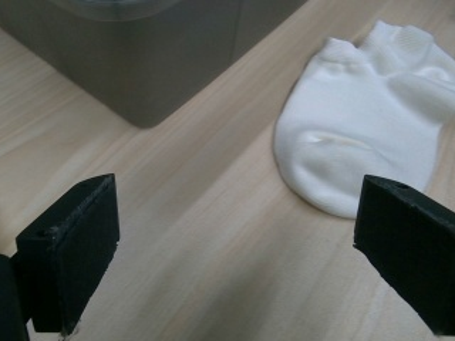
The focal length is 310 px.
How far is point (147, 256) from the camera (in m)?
0.136
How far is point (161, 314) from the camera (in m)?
0.125
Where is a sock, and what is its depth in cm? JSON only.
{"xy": [378, 93], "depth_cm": 18.5}
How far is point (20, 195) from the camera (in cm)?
14.7
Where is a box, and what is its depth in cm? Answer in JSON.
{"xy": [142, 51], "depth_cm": 12.1}
